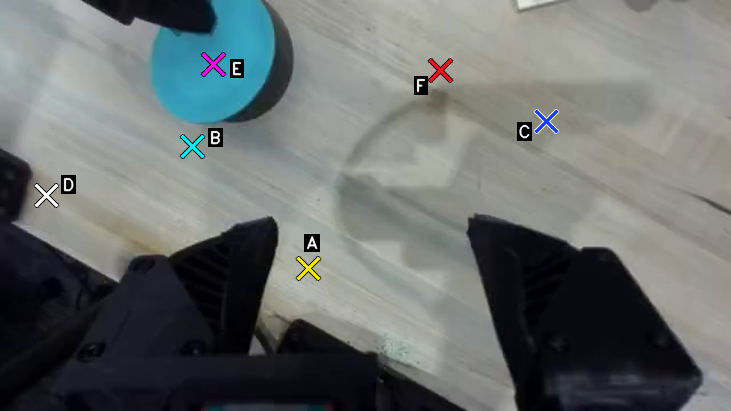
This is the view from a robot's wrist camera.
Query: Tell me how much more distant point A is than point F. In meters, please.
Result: 0.059
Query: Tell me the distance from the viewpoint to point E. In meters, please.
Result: 0.333
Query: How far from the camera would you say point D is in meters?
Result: 0.416
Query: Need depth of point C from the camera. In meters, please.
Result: 0.335
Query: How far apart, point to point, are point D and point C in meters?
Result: 0.475
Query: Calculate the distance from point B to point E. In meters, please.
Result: 0.085
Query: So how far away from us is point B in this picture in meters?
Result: 0.382
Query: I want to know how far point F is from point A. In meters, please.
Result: 0.213
